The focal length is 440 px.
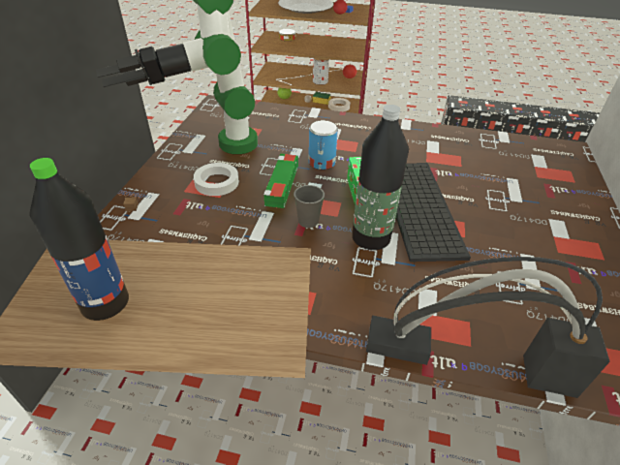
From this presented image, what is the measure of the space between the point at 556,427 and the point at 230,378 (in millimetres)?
949

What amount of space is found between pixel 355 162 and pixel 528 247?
442 millimetres

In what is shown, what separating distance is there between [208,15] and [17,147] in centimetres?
57.8

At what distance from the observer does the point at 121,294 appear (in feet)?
2.661

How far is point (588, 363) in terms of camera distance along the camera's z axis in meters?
0.654

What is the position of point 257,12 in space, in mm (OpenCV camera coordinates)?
(-242, -1010, 2019)

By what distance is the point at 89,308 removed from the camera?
0.782 meters

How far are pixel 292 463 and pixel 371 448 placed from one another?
0.226 meters

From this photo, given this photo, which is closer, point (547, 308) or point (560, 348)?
point (560, 348)

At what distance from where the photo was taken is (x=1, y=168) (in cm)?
105.2

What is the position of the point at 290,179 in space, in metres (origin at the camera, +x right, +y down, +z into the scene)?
(-0.049, -0.130, 1.088)

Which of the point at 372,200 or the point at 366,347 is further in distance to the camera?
the point at 372,200

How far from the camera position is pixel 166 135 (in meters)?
2.472

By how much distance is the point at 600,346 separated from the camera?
0.657 meters

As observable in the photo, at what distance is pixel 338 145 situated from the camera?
127.6 centimetres

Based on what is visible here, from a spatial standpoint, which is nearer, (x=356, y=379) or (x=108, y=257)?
(x=108, y=257)

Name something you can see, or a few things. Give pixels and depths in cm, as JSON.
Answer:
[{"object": "bottle", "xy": [380, 181], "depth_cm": 83.7}, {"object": "cup", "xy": [308, 209], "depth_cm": 96.3}, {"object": "keyboard", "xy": [427, 219], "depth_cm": 101.4}]

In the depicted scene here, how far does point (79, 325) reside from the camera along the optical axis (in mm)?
798
